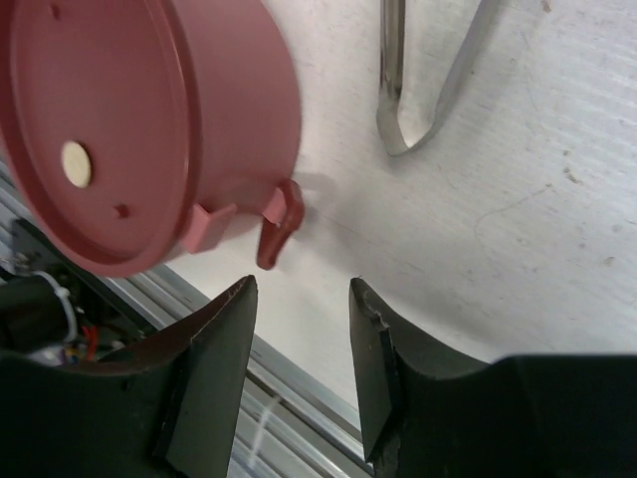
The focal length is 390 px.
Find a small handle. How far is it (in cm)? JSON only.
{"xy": [275, 234], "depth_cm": 17.3}
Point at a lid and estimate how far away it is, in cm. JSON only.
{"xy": [101, 124], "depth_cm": 17.0}
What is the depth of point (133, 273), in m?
0.170
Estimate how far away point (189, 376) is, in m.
0.072
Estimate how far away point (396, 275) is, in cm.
18.3
